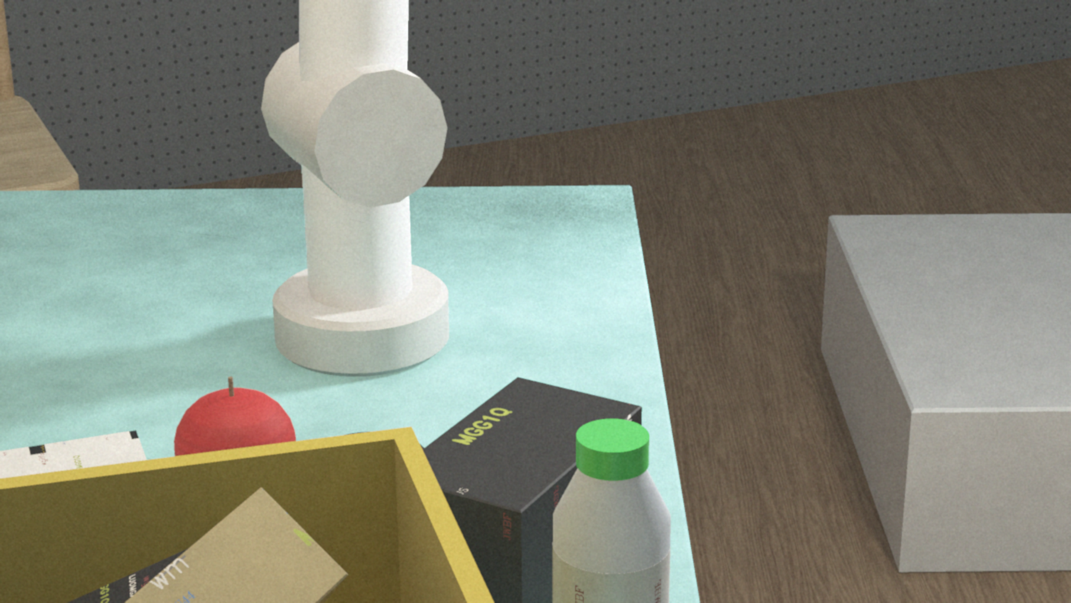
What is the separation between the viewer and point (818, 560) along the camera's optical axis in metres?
2.45

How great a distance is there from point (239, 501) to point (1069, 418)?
172.2 centimetres

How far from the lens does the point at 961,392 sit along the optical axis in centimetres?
236.7

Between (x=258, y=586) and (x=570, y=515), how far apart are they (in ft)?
0.48

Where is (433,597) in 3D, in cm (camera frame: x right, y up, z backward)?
(-4.0, -11.5, -74.9)

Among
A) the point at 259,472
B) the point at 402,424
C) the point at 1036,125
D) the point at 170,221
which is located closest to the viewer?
the point at 259,472

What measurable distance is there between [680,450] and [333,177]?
1.70 metres

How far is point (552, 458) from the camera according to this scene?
2.894 ft

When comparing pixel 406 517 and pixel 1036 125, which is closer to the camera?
pixel 406 517

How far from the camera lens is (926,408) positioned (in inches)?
91.68

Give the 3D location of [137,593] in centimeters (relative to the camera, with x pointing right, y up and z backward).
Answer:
(-14.0, -10.2, -67.6)

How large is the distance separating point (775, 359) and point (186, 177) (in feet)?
4.36

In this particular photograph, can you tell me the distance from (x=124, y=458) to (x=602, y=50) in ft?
10.05

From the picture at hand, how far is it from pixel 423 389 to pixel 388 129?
15.2 centimetres

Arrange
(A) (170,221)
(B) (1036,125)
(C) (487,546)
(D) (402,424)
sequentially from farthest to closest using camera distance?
(B) (1036,125)
(A) (170,221)
(D) (402,424)
(C) (487,546)

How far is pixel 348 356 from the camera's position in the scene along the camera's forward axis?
1125 mm

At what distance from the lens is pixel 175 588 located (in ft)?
2.24

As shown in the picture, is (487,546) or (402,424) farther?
(402,424)

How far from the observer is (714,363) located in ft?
9.81

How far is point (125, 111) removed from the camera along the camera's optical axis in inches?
143.71

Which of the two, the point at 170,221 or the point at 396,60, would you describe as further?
the point at 170,221

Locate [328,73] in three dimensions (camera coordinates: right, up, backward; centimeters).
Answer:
(-11.6, 12.8, -108.3)

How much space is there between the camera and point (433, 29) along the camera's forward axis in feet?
12.62
